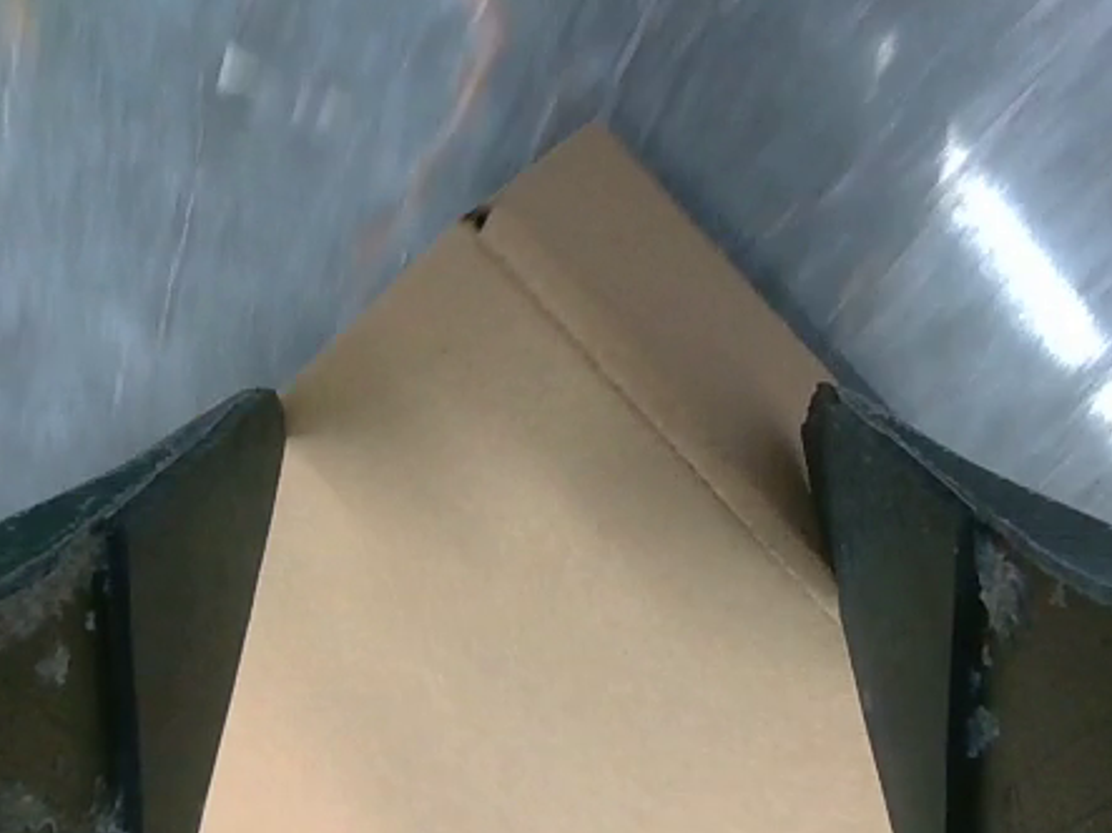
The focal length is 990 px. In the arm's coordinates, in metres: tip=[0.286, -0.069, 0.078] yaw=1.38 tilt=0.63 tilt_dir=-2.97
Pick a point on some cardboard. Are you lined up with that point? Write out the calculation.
Cardboard: at (543, 663)
Going straight down, the gripper lands at: (538, 415)
Offset right in the picture ≈ 0.002 m
Offset up in the picture ≈ -0.041 m
Picture right, in the arm's axes = (cos(yaw), sin(yaw)) = (cos(1.38), sin(1.38)) = (0.190, 0.982)
Picture up, in the arm's axes = (-sin(yaw), cos(yaw)) = (-0.982, 0.190)
Move = offset right · picture right + offset up · picture up = 0.002 · (0.190, 0.982) + (-0.041) · (-0.982, 0.190) = (0.041, -0.006) m
Goal = tip + move = (0.286, -0.069) + (0.041, -0.006) = (0.327, -0.075) m
Length of the move = √(0.041² + (-0.006)²) = 0.041 m
Lined up (within 0.02 m)? 0.041 ≥ 0.02, so no
